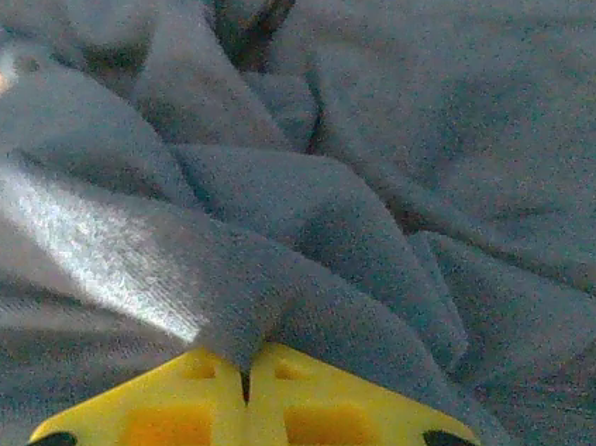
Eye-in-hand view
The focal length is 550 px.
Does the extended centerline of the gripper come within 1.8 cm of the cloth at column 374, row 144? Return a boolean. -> false
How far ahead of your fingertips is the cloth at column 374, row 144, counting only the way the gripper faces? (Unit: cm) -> 8.7 cm
